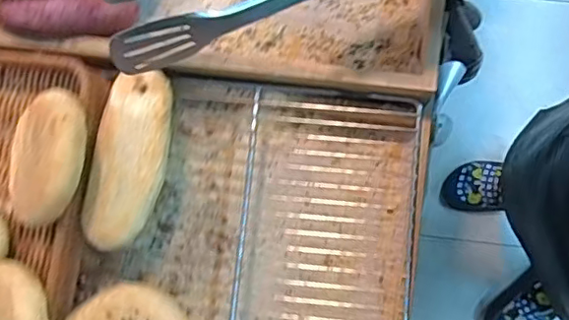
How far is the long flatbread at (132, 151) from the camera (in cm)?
48.7
